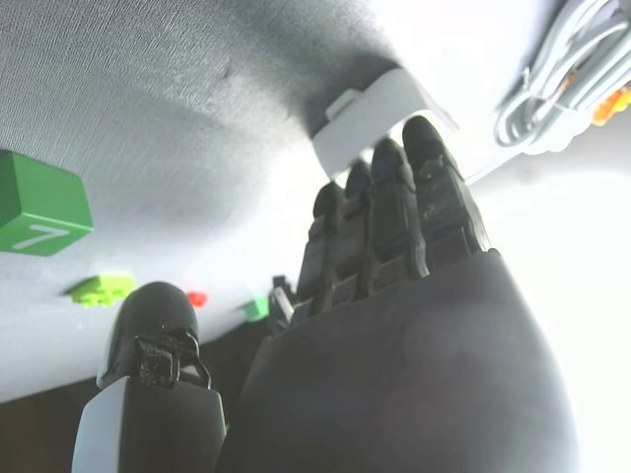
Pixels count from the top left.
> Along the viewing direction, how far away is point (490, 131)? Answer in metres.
approx. 0.290 m
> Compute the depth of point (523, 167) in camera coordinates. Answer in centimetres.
approx. 41.5 cm
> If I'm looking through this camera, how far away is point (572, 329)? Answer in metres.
approx. 0.414 m
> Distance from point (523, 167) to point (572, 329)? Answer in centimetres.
approx. 22.2 cm
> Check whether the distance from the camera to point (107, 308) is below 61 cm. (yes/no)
yes
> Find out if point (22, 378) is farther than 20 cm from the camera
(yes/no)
yes
